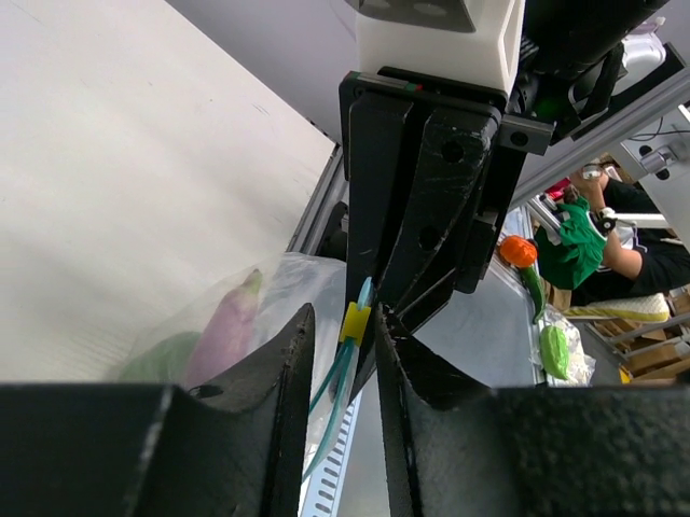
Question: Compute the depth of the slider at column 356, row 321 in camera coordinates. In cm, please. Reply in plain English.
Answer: I'd estimate 16.9cm.

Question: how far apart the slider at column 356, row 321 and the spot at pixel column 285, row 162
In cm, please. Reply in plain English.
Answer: It's about 49.9cm.

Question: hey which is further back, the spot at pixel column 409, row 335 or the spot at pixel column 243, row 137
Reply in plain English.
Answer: The more distant is the spot at pixel column 243, row 137.

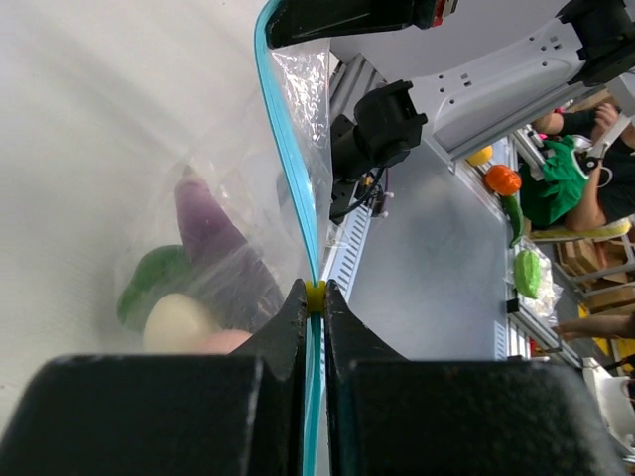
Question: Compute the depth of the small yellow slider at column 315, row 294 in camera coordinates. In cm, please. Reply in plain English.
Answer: I'd estimate 13.1cm.

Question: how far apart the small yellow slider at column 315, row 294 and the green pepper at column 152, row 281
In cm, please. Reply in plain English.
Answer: It's about 23.9cm.

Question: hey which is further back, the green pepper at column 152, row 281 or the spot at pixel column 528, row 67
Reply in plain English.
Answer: The more distant is the spot at pixel column 528, row 67.

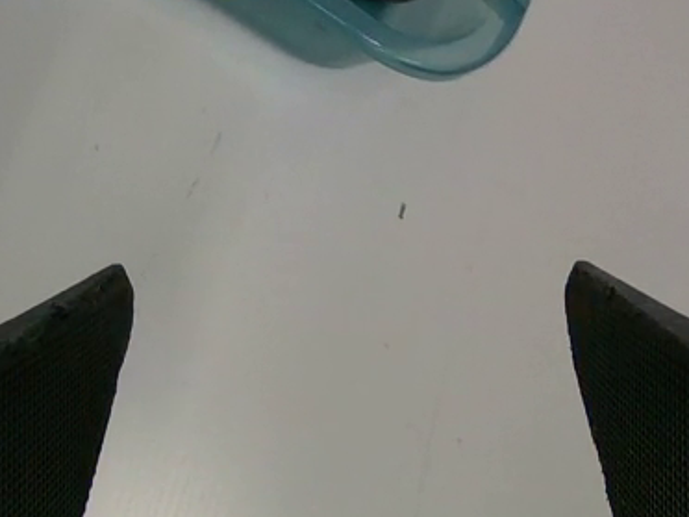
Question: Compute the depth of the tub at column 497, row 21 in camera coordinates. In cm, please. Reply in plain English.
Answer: I'd estimate 34.1cm.

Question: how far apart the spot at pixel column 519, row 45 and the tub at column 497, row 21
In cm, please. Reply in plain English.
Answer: It's about 13.1cm.

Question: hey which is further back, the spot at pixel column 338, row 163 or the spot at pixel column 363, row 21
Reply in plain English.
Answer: The more distant is the spot at pixel column 338, row 163.

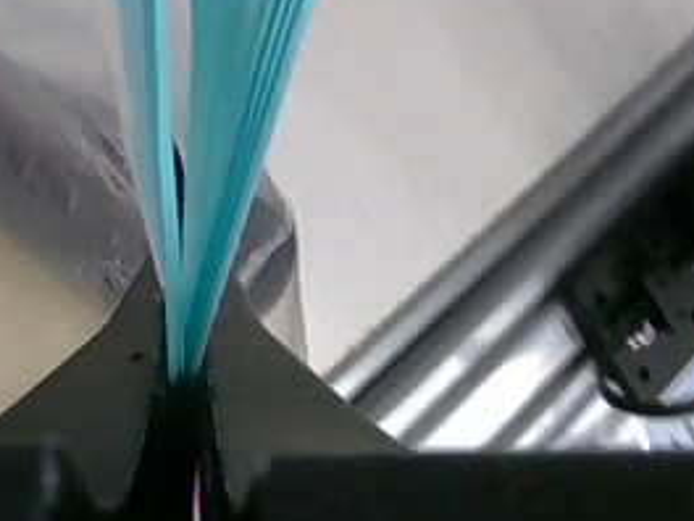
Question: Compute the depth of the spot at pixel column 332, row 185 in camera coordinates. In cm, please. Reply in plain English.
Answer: I'd estimate 40.1cm.

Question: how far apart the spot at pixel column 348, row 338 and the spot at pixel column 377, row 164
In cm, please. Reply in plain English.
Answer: It's about 6.9cm.

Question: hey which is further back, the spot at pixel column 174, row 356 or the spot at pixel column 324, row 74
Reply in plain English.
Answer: The more distant is the spot at pixel column 324, row 74.

